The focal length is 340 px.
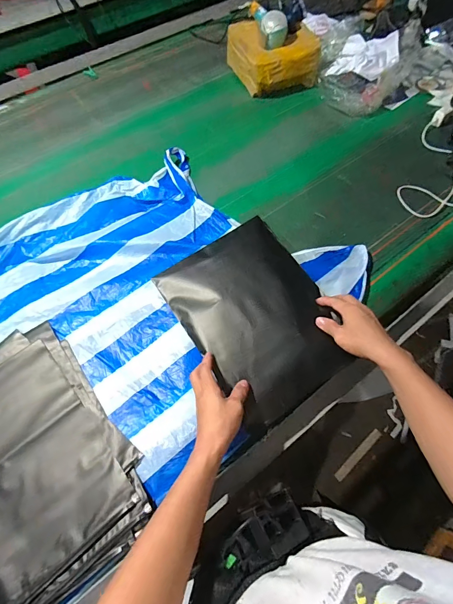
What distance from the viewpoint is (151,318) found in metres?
0.670

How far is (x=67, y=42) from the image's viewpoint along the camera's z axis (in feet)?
4.594

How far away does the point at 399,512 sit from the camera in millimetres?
1204

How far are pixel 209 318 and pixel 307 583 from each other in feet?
1.243

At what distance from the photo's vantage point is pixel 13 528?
501mm

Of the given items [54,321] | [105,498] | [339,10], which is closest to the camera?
[105,498]

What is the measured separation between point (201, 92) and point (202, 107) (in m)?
0.068

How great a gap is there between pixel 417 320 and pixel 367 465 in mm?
856

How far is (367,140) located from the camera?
2.923 ft

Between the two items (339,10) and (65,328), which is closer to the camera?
(65,328)

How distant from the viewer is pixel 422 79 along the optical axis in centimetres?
101.8

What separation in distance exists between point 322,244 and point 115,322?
1.561 feet

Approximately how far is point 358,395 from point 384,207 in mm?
791

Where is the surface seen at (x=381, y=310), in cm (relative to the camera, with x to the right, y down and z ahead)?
(30.7, 1.6, 66.7)

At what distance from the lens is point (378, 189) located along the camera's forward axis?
82.7 cm

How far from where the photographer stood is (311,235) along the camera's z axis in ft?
2.486

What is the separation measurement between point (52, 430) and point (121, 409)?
0.118 meters

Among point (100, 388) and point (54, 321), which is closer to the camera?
point (100, 388)

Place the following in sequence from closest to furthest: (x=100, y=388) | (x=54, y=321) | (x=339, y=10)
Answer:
(x=100, y=388) < (x=54, y=321) < (x=339, y=10)

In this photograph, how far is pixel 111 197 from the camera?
2.575 ft

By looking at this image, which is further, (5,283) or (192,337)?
(5,283)

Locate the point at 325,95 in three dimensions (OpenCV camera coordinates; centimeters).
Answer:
(28.0, -58.4, 95.4)

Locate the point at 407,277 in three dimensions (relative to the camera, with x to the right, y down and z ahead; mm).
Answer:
(377, -52, 702)
